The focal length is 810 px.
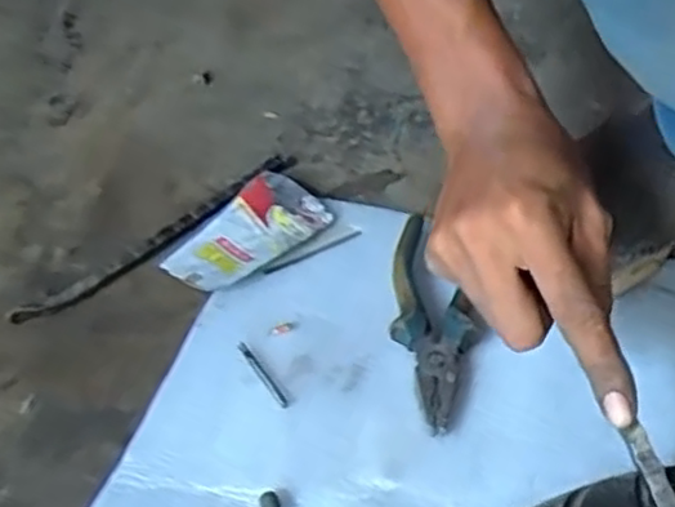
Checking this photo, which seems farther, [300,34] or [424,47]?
[300,34]

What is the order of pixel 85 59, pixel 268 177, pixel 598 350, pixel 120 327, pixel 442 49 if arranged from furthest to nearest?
pixel 85 59, pixel 268 177, pixel 120 327, pixel 442 49, pixel 598 350

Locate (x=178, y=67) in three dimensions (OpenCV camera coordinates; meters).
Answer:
(-0.133, -0.156, 0.702)

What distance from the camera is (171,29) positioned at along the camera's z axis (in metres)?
0.748

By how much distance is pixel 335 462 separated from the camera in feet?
1.399

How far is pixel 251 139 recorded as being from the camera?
24.71 inches

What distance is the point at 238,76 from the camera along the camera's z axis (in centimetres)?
68.8

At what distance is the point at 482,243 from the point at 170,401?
8.24 inches

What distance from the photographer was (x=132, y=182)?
0.602m

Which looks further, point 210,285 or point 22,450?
point 210,285

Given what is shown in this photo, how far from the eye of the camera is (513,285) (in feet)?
1.181

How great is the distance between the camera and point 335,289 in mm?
514

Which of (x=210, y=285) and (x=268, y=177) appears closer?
(x=210, y=285)

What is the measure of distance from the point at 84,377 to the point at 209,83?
294 mm

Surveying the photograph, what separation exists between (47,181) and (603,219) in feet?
1.340

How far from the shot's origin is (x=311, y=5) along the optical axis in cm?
74.0

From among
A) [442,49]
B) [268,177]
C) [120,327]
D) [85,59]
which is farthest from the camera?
[85,59]

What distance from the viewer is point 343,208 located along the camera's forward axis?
561mm

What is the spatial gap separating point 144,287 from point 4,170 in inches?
6.80

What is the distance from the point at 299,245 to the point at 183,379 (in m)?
0.122

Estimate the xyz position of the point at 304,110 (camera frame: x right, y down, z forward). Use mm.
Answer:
(-25, -113, 650)

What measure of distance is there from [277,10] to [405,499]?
48.9cm

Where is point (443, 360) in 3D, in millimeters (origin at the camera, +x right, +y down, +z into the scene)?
(61, 62, 460)
